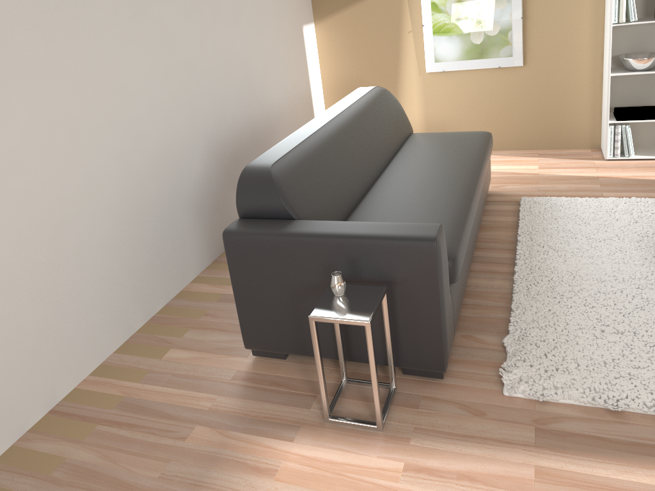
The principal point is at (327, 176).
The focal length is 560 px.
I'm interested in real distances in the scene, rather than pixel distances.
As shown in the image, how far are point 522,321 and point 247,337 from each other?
1.24m

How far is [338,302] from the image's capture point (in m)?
2.06

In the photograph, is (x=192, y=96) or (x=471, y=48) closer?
(x=192, y=96)

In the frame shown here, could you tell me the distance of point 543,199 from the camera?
380 centimetres

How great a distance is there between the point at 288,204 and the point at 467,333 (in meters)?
1.01

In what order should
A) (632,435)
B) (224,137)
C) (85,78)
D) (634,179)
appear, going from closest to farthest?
(632,435)
(85,78)
(224,137)
(634,179)

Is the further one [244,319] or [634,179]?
[634,179]

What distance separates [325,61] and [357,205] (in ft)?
8.87

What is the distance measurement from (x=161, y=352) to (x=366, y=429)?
3.75ft

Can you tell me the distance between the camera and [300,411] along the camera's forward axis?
221 cm

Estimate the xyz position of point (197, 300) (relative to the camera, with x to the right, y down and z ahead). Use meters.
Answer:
(-0.73, 0.70, 3.15)

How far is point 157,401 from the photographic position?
7.81 feet

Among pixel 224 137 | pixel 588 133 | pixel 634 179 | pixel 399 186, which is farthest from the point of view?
pixel 588 133

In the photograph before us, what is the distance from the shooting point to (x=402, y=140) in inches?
152

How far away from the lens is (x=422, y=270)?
2.10 m

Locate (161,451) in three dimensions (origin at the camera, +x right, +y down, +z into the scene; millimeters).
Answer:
(-621, 1030, 2107)

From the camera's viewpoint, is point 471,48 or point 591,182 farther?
point 471,48

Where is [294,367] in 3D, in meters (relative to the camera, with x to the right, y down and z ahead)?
(-0.15, 0.84, 2.48)

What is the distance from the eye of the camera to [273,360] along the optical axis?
2544 mm

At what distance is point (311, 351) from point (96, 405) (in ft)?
3.10

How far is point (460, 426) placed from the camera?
6.69ft

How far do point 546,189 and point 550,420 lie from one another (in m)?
2.32

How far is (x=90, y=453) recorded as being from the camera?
2.14 metres
